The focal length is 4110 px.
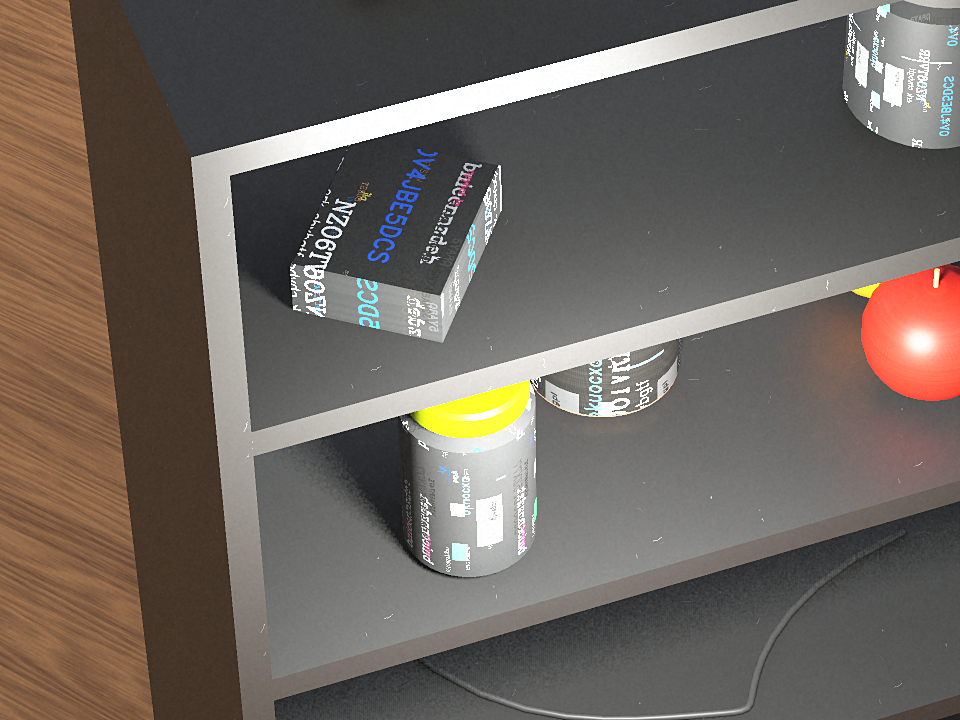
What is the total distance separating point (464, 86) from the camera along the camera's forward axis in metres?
1.607

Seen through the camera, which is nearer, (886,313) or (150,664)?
(886,313)

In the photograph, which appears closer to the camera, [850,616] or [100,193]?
[100,193]

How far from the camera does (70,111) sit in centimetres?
257.4

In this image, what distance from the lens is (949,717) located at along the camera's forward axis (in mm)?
2212

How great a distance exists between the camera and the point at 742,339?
1959 mm

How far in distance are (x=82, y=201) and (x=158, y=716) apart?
503 mm

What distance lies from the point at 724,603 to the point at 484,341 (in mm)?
367

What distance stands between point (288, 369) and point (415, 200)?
9.4cm

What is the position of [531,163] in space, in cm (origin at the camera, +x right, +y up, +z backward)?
(2.3, 8.7, -181.1)

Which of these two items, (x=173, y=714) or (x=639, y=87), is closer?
(x=639, y=87)

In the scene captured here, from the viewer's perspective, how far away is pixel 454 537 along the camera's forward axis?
183.3 centimetres

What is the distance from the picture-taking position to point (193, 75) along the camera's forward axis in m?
1.613

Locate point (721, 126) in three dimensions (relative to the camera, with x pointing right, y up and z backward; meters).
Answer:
(0.107, 0.104, -1.825)

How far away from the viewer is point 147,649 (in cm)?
208.0

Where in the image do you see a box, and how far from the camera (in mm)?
(396,239), 1739 mm

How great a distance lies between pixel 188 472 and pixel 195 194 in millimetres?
230

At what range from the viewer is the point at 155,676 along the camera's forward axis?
6.816ft
